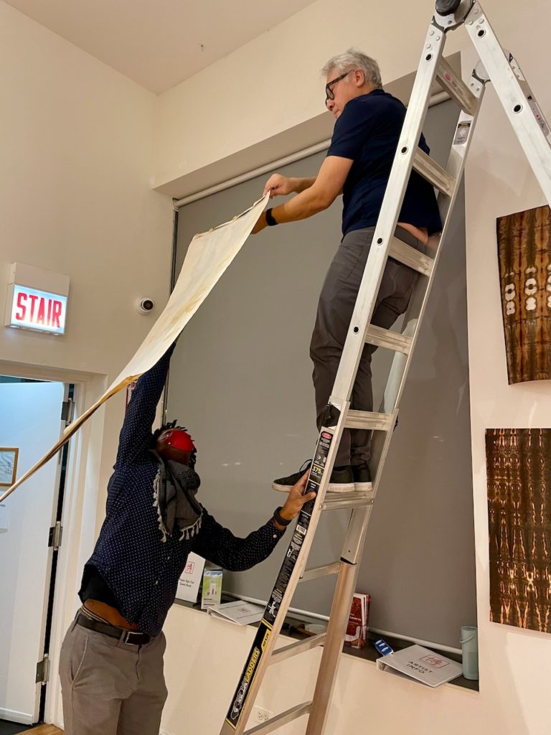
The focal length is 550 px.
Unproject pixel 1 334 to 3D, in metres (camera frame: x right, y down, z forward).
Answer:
(-1.34, -0.16, 2.70)

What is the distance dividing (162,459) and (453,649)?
50.9 inches

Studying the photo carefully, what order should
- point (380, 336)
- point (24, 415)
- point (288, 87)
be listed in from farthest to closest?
point (24, 415) → point (288, 87) → point (380, 336)

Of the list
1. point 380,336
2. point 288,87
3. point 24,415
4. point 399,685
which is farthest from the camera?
point 24,415

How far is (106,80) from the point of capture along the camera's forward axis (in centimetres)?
322

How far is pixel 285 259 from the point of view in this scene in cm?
288

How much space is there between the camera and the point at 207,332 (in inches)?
125

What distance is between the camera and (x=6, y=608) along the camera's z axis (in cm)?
313

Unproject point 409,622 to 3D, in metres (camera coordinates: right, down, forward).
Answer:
(0.52, 1.00, 2.15)

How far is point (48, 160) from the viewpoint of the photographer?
9.53ft

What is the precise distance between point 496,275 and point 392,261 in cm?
53

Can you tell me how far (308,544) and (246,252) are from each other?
2028 millimetres

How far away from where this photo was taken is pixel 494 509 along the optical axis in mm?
1771

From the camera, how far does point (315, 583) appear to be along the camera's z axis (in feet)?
8.00

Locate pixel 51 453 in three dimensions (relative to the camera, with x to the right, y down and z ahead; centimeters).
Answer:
(-50, 19, 124)

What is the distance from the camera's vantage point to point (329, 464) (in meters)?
1.39

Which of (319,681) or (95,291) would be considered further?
(95,291)

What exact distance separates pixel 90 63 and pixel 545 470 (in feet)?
10.3

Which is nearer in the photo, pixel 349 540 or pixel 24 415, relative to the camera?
pixel 349 540

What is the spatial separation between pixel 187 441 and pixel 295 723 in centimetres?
132

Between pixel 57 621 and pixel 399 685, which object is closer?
pixel 399 685

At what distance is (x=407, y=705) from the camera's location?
1892 millimetres

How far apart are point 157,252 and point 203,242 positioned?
5.91 ft
